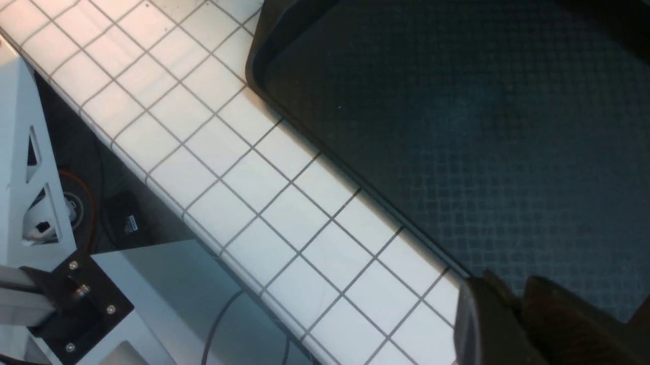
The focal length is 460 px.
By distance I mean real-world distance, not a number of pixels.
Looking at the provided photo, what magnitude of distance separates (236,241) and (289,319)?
79mm

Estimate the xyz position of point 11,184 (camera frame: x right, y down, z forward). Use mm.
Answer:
(-327, -5, 481)

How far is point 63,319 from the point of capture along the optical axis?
1.244 feet

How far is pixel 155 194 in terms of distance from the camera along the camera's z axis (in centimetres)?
44.6

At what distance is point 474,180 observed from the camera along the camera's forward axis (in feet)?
1.280

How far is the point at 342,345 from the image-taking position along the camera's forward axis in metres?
0.365

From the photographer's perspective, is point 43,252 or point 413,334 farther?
point 43,252

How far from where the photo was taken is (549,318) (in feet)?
0.348

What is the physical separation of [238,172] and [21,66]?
0.256 meters

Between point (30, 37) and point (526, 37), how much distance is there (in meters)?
0.476

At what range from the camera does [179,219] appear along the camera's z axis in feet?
1.370

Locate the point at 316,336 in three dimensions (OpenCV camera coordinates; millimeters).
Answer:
(-7, 118, 367)

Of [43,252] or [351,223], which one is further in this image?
[43,252]

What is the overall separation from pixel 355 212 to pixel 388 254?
4.4 cm

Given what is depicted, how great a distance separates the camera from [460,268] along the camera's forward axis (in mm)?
365

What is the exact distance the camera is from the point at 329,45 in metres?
0.429

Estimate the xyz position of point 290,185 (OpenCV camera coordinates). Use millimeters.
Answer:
(-30, -3, 402)

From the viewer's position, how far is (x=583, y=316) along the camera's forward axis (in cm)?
9.6

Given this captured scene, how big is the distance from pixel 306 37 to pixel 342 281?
0.745ft

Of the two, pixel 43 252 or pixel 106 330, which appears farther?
pixel 43 252
